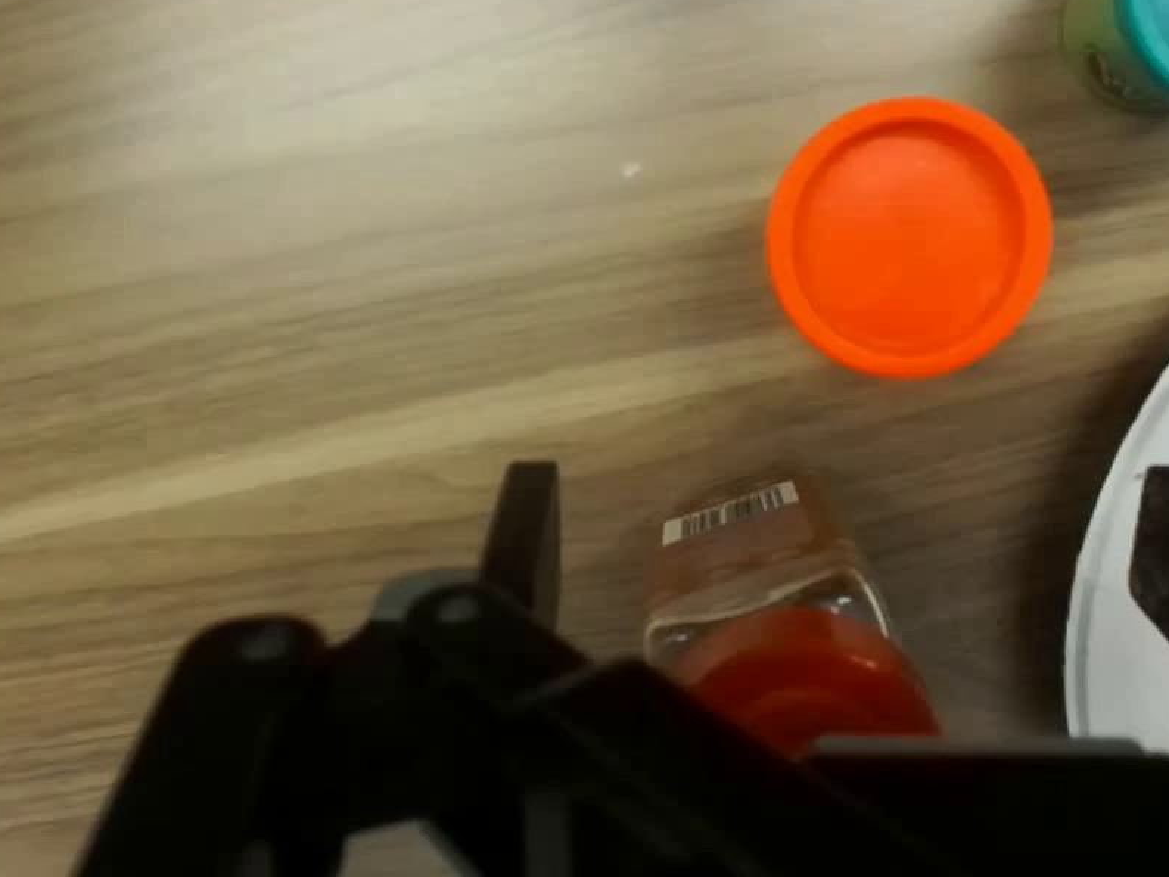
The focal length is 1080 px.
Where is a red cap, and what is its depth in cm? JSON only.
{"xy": [908, 218], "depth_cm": 19.9}
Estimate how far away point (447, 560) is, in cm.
26.6
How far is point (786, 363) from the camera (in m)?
0.256
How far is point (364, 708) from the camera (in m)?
0.110
